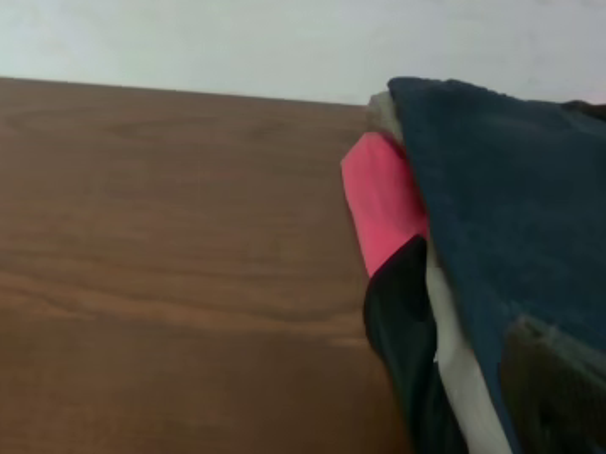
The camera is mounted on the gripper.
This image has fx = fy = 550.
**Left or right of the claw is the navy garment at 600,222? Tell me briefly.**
Right.

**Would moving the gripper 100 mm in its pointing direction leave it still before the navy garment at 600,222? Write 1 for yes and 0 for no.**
1

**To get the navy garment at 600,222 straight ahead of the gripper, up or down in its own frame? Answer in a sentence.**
Shift down.

